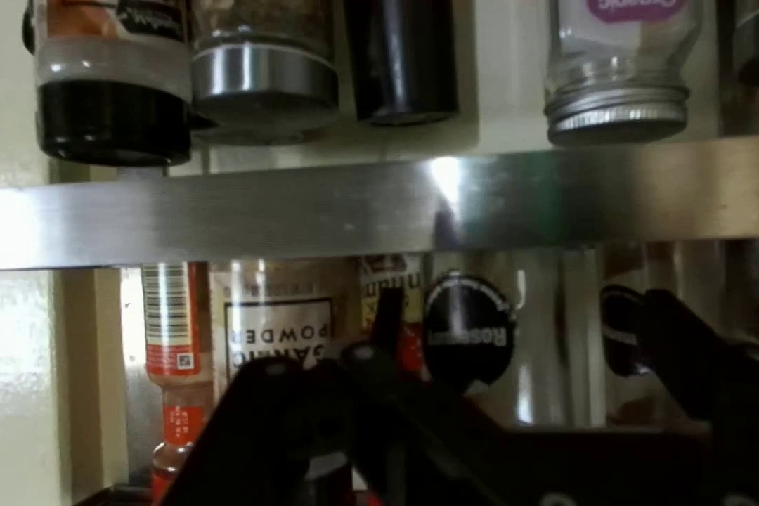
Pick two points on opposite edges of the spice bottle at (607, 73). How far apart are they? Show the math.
Real span ≈ 3.7 cm
Opposite edges: (548, 73), (680, 73)
Span in pixels = 680 - 548 = 132 px
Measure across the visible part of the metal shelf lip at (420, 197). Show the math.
Real span ≈ 2.4 cm
Opposite edges: (419, 161), (423, 251)
Span in pixels = √((423 - 419)² + (251 - 161)²) = 90 px
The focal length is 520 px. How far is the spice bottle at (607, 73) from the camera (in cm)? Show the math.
Distance = focal length · real span / span in pixels = 520 · 3.7 / 132 = 14.6 cm
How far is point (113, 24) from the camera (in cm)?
15.5
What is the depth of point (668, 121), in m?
0.147
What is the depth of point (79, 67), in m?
0.154
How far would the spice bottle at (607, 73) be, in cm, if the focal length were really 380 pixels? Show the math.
Distance = focal length · real span / span in pixels = 380 · 3.7 / 132 = 10.7 cm
